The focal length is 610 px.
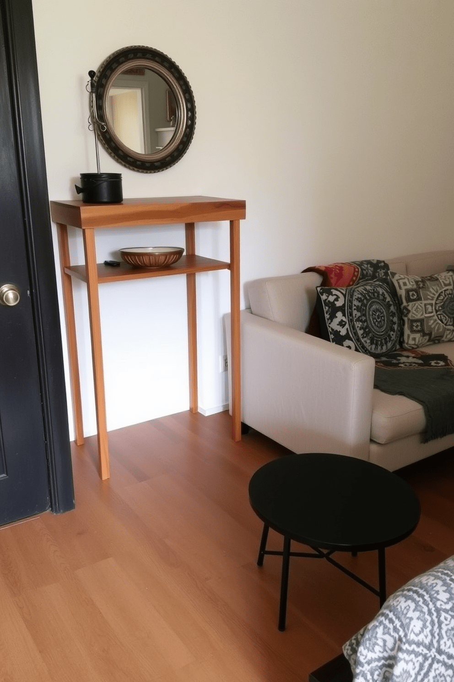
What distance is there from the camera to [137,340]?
9.36 ft

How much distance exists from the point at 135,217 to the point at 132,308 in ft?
2.04

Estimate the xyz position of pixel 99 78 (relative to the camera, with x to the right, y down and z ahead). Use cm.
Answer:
(-50, -103, 240)

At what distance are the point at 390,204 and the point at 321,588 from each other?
7.60ft

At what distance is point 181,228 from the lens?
286 centimetres

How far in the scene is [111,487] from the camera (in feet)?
7.94

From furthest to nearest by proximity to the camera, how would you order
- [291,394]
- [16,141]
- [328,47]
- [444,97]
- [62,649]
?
[444,97], [328,47], [291,394], [16,141], [62,649]

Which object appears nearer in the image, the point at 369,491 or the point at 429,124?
the point at 369,491

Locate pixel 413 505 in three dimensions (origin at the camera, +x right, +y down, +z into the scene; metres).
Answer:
(0.49, 0.43, 1.59)

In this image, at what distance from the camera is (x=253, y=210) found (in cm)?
297

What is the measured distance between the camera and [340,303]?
106 inches

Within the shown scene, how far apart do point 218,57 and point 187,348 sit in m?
1.34

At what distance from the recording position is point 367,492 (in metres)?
1.66

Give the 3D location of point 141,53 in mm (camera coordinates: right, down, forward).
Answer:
(-346, -1163, 2471)

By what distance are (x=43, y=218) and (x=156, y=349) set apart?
40.5 inches

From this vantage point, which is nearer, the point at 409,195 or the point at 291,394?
the point at 291,394

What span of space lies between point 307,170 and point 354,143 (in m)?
0.35

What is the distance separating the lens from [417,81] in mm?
3359

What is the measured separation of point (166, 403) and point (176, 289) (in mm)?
574

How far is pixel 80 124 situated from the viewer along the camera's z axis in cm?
245

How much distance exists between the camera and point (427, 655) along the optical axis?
1001 millimetres

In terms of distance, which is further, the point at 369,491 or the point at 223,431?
the point at 223,431

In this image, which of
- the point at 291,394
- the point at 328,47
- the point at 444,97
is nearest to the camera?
the point at 291,394
